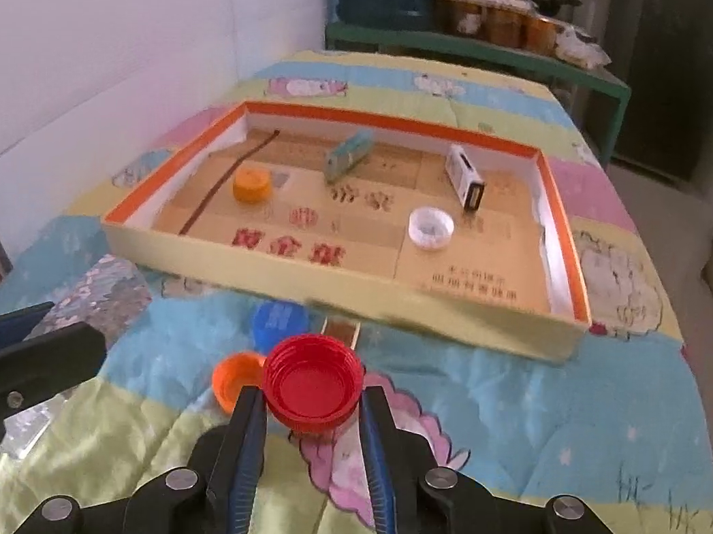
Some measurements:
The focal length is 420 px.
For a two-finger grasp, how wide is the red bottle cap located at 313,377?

approximately 2.9 cm

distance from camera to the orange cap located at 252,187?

approximately 29.9 cm

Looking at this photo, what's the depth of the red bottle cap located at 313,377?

approximately 12.8 cm

